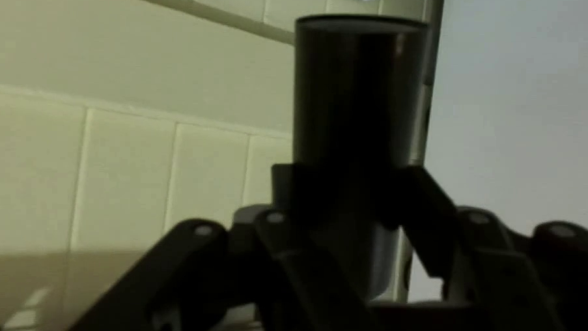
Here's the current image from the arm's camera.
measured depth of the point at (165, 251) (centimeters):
11
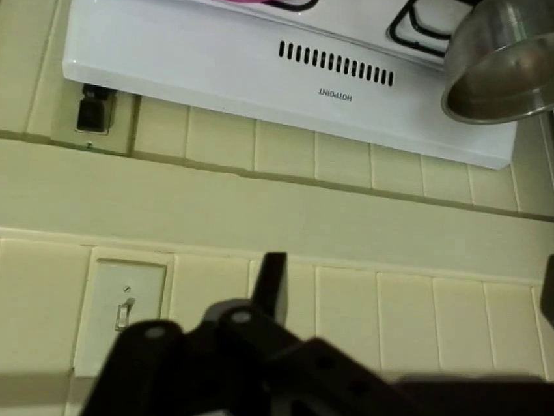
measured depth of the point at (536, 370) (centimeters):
62
